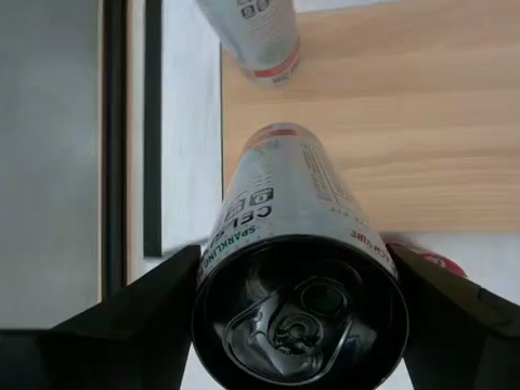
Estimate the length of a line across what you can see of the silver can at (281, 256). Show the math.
Actual span ≈ 4.7 cm
Endpoints: (202, 256), (391, 256)
Span in pixels = 391 - 202 = 189 px
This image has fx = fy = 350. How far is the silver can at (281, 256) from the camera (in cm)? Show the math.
Distance from the camera = focal length × actual span / span in pixels = 350 × 4.7 / 189 = 8.7 cm
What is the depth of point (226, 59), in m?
0.320
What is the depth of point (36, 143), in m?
1.409
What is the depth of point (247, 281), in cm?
8.6
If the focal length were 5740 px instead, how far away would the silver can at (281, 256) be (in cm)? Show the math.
Distance from the camera = focal length × actual span / span in pixels = 5740 × 4.7 / 189 = 142.7 cm
